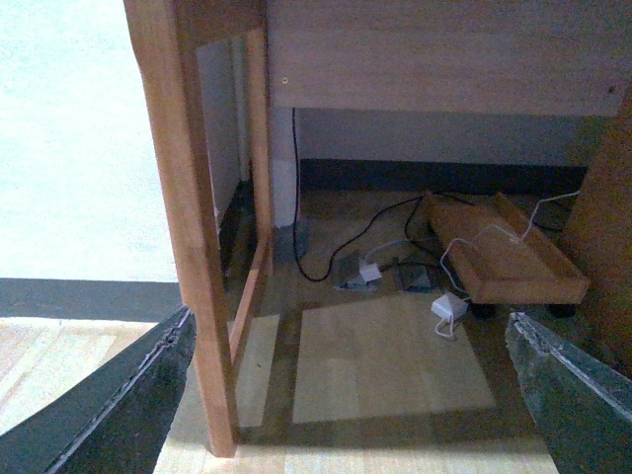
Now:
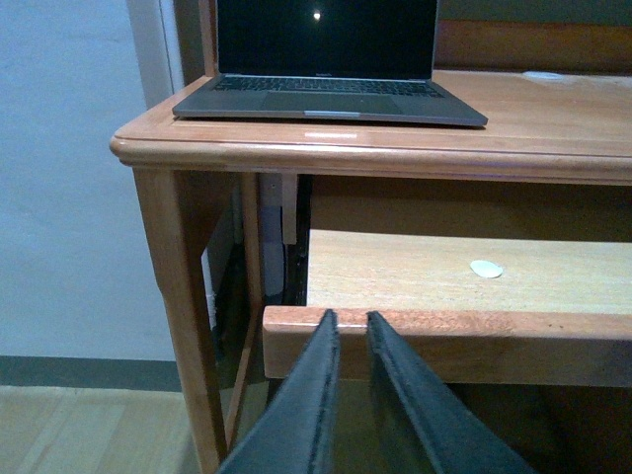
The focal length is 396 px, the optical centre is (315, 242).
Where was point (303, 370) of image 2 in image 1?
on the gripper
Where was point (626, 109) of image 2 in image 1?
out of view
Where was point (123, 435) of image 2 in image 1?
hidden
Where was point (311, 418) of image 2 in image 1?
on the gripper
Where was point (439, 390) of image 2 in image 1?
on the gripper
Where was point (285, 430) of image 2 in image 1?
on the gripper
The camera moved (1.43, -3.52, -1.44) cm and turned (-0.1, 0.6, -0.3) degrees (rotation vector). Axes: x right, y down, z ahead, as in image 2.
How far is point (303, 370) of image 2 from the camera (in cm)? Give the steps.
Same point in image 1: it moves with the camera, so can't triangulate
Depth ≈ 7.6 cm
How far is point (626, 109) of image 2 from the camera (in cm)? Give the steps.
Same point in image 1: out of view, so can't triangulate
Depth ≈ 46.5 cm
